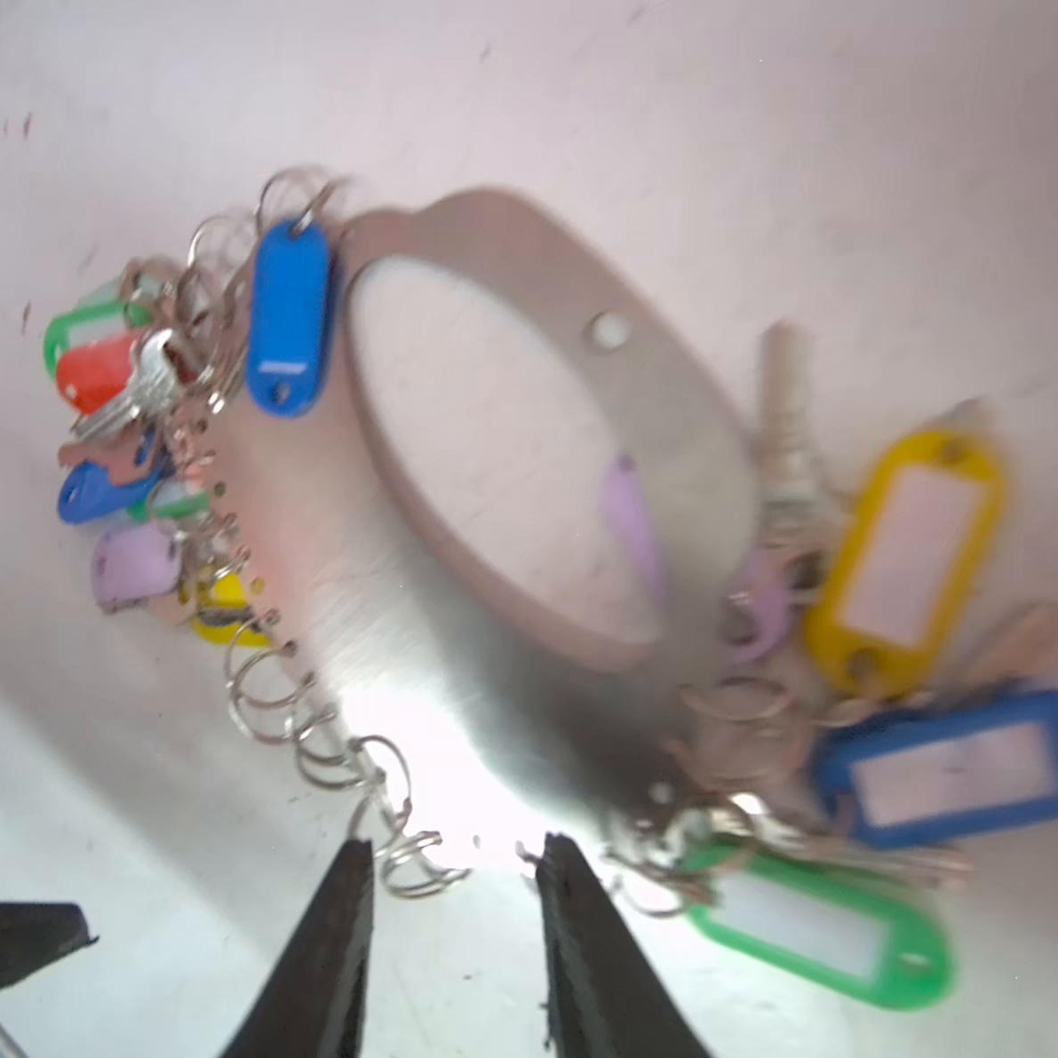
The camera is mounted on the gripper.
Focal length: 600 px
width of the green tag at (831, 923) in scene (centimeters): 2.3
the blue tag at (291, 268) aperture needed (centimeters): 2.1
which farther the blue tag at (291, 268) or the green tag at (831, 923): blue tag
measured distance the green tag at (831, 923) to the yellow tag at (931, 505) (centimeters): 8.0
